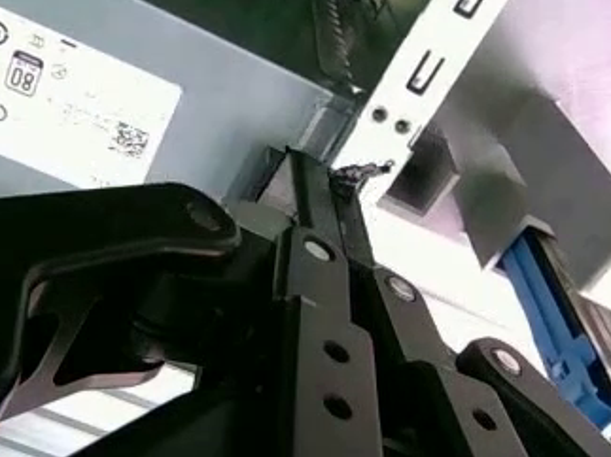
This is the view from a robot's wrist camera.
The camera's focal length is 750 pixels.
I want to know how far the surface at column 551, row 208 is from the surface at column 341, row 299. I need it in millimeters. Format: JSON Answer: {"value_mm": 225}
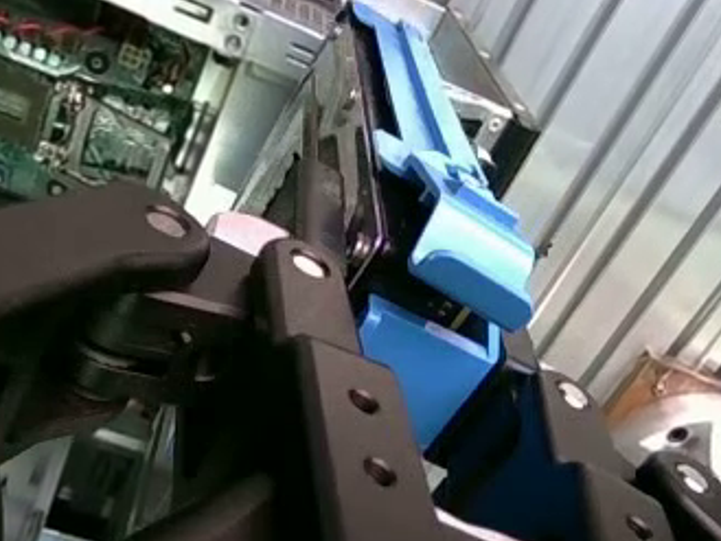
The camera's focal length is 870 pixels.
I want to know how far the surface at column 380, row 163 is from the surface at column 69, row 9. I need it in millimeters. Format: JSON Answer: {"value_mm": 173}
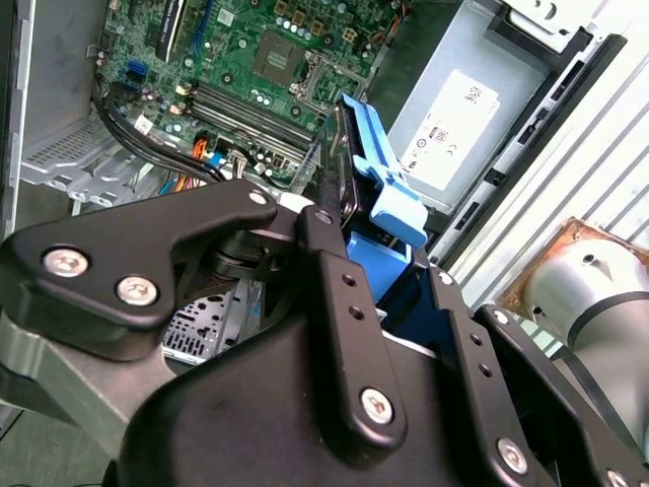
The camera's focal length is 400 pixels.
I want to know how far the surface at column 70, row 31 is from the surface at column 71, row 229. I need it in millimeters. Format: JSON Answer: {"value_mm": 351}
